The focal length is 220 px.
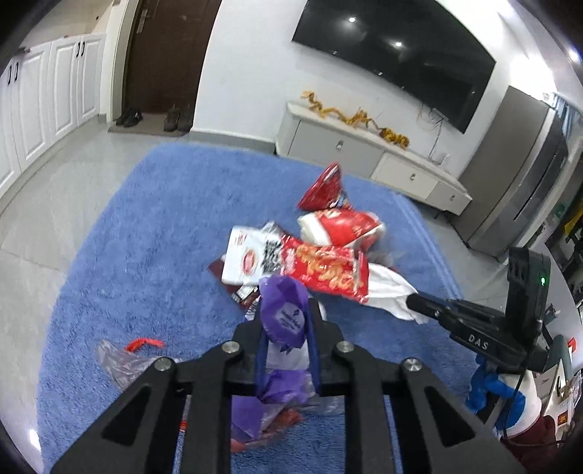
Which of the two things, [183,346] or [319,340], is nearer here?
[319,340]

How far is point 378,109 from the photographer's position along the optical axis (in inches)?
51.27

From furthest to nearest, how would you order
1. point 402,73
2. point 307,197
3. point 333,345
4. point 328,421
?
point 402,73 → point 307,197 → point 328,421 → point 333,345

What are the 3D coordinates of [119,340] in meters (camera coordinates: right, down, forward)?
(-0.144, 0.080, 0.136)

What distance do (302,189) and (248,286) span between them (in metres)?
0.228

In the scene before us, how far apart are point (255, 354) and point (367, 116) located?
1.679m

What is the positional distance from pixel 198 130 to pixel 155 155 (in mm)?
1267

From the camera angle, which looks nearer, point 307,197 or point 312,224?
point 312,224

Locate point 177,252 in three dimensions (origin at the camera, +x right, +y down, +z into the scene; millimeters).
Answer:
(-119, 7, 217)

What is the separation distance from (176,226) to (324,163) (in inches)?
48.70

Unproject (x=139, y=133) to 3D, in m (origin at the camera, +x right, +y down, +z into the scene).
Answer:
(-1.188, -0.883, 1.312)

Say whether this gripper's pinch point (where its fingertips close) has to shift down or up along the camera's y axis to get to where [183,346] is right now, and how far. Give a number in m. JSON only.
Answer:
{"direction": "down", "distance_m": 0.049}

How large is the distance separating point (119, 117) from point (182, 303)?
7.210 ft

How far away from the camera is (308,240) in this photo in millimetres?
247

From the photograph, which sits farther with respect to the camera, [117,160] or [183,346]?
[117,160]

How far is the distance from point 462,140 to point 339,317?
224.3 centimetres

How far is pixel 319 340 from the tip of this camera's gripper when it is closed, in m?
0.046

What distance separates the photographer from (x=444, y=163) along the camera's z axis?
5.231 ft

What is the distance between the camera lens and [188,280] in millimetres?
201

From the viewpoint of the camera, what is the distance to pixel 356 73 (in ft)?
3.636

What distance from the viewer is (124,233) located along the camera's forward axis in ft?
0.682

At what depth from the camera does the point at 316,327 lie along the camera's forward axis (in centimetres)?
9.5

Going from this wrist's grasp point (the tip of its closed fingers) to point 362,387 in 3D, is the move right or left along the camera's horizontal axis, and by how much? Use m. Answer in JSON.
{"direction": "right", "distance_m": 0.023}

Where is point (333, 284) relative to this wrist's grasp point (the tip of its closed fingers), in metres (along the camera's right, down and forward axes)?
(0.040, 0.000, 0.066)

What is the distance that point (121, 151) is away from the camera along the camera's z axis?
111.1 cm

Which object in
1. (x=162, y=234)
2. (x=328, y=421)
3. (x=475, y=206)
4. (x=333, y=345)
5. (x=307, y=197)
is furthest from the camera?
(x=475, y=206)

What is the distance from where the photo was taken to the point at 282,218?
305 mm
